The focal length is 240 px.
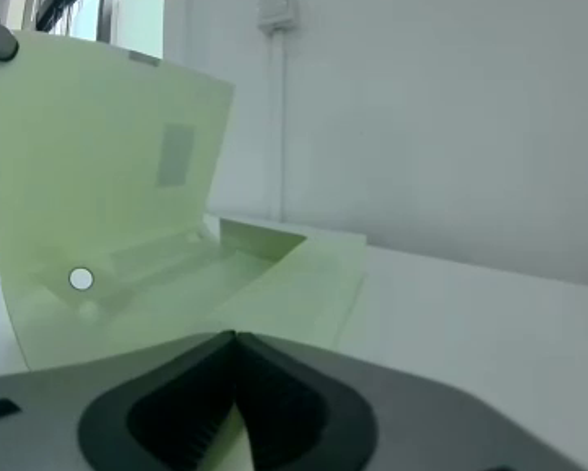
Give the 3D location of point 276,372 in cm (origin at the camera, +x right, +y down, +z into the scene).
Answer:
(-0.5, 5.1, 8.6)

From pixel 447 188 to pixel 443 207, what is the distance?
0.04m

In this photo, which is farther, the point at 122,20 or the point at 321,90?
the point at 122,20

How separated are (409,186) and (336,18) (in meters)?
0.37

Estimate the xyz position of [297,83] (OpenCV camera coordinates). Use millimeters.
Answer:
(18, -325, 474)

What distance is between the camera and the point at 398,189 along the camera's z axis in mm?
470

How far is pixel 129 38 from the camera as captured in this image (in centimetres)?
95.2

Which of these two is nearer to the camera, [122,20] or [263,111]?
[263,111]

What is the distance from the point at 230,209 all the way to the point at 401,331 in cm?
50.1

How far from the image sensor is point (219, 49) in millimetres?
499

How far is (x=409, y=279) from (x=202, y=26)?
0.75m

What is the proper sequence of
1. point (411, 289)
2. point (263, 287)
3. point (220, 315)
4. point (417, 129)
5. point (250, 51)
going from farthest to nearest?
1. point (250, 51)
2. point (417, 129)
3. point (411, 289)
4. point (263, 287)
5. point (220, 315)

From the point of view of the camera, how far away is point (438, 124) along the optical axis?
40.9 cm

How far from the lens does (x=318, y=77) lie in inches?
17.98

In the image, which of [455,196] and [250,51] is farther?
[250,51]

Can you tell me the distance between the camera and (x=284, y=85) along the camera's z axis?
19.08 inches

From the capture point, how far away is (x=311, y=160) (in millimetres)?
515

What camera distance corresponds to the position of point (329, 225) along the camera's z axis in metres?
0.54

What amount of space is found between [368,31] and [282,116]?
0.25m

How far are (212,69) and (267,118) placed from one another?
0.715 ft

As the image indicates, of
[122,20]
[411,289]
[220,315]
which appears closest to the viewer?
[220,315]

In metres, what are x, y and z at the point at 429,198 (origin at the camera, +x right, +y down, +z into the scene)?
(0.261, -0.066, 0.453)

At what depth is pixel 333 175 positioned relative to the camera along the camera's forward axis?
0.51 metres
